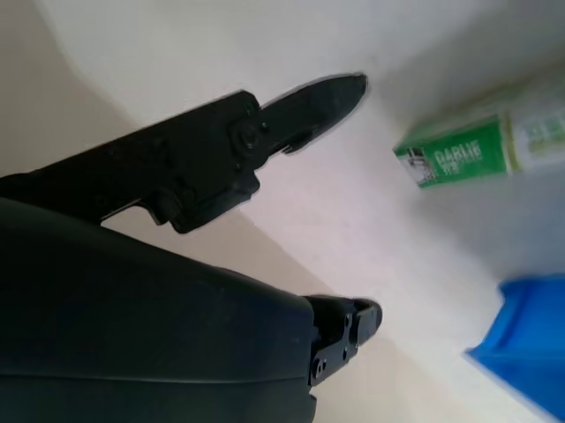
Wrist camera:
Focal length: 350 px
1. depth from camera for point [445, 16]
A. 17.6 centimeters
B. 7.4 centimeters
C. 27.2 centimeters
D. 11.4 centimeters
A. 17.6 centimeters
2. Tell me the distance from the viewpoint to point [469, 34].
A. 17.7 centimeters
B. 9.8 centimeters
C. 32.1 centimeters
A. 17.7 centimeters
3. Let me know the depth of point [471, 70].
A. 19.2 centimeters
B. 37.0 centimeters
A. 19.2 centimeters
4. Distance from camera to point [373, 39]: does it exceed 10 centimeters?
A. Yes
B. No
A. Yes
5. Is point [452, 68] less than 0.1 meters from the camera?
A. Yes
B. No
B. No
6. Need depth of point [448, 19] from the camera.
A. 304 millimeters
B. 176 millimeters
B. 176 millimeters
